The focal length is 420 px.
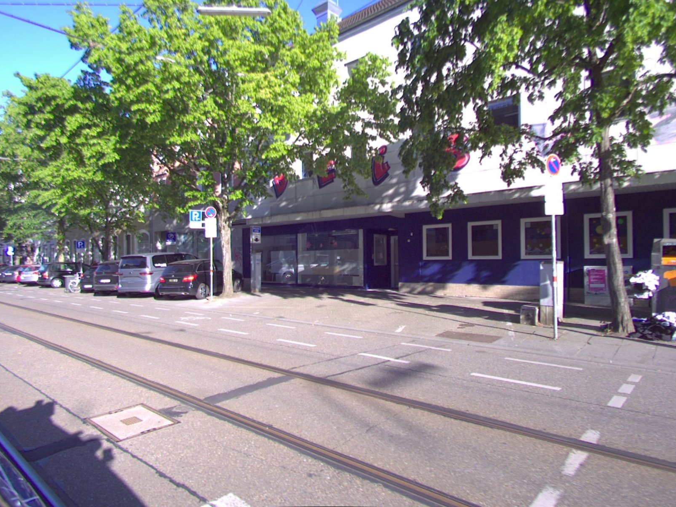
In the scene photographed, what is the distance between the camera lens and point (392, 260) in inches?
753

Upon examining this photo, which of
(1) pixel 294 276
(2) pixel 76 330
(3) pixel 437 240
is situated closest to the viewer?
(2) pixel 76 330

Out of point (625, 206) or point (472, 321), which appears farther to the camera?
point (625, 206)

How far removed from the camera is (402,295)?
16.2 m

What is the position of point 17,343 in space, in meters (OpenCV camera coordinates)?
(-6.10, 1.66, 7.93)

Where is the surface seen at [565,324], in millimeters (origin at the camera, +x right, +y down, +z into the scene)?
(4960, 1498, 9264)

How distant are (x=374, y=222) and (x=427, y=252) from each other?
261cm

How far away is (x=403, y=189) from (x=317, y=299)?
17.6 feet

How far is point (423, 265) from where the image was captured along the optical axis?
53.1ft

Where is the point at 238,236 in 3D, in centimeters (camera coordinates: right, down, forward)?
(-561, -95, 2369)

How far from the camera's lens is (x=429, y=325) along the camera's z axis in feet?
33.0

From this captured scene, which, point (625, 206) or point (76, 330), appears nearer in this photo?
point (76, 330)

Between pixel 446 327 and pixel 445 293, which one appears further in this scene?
pixel 445 293

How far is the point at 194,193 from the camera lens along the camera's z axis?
19.4m

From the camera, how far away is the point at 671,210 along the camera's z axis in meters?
11.4

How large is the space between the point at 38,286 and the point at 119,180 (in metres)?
14.7

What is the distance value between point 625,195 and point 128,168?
53.1 feet

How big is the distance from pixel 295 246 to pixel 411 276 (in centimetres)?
985

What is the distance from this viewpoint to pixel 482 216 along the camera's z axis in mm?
14675

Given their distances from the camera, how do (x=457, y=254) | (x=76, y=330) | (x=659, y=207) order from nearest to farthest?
(x=76, y=330), (x=659, y=207), (x=457, y=254)

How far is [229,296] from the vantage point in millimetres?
16425

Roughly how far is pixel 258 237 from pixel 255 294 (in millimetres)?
2495

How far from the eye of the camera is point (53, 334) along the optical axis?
8997mm
